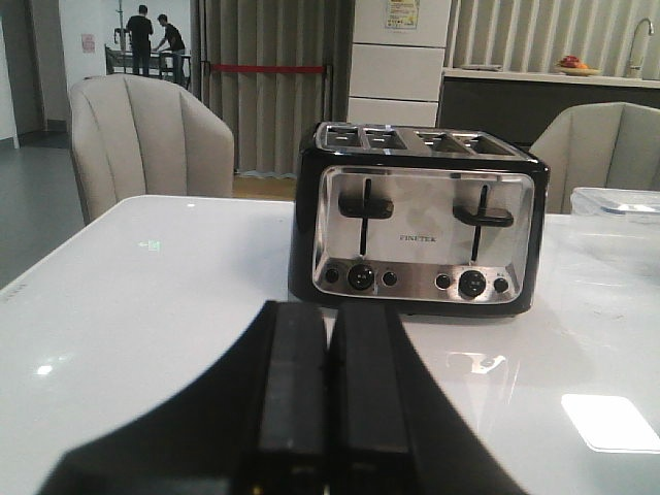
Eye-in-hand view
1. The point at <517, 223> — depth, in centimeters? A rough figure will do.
50
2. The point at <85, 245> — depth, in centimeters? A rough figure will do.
68
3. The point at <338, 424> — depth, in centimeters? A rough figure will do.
8
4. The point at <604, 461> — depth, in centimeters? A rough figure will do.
36
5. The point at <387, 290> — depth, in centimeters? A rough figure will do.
52
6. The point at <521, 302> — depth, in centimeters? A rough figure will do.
53
